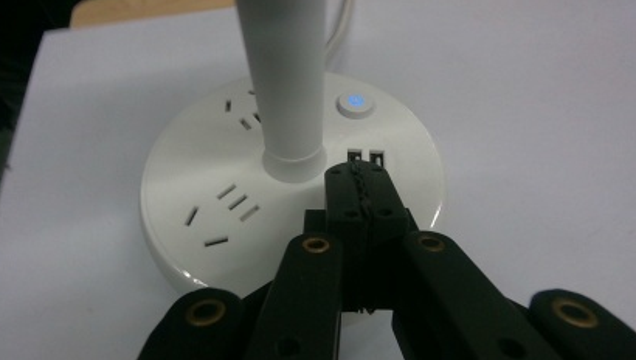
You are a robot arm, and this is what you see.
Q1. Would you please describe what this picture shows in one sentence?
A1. A black gripper reaches over a round white base that has power outlets, two USB ports, a lit button and an upright post, all on a pale surface.

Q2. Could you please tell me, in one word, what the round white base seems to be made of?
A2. Plastic

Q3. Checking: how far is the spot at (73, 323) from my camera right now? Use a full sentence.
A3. The spot at (73, 323) appears at a camera distance of 12.4 cm.

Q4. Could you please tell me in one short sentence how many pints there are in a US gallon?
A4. There are 8 pints in a US gallon.

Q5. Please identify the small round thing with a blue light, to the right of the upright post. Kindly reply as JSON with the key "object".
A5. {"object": "button"}

